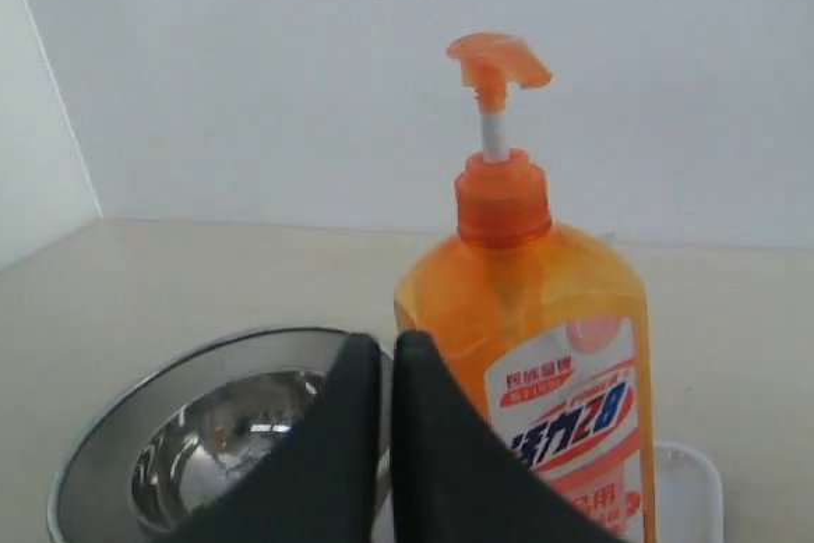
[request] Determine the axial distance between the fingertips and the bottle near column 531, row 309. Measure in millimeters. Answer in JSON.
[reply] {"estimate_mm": 118}
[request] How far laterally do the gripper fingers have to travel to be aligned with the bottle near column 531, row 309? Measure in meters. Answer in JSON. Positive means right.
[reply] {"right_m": 0.053}
